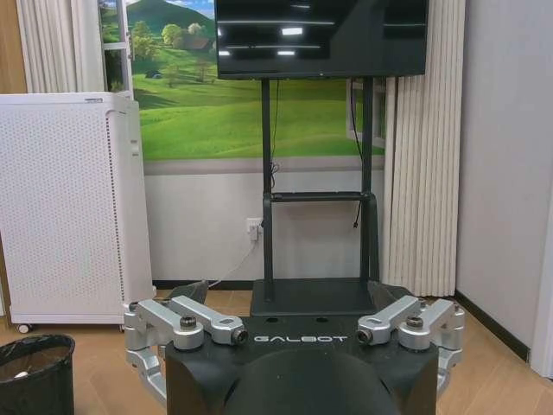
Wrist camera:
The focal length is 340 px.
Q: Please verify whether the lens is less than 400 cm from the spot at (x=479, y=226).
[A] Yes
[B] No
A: [A] Yes
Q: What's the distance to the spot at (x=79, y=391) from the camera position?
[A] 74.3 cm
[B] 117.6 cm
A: [B] 117.6 cm
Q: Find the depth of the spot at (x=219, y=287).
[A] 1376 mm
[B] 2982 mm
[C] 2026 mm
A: [C] 2026 mm
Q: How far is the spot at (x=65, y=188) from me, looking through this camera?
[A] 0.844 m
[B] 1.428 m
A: [B] 1.428 m
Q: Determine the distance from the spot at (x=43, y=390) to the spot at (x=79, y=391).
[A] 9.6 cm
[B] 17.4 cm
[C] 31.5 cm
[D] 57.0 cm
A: [C] 31.5 cm
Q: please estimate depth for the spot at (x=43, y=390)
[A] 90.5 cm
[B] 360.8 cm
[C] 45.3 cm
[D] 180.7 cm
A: [A] 90.5 cm
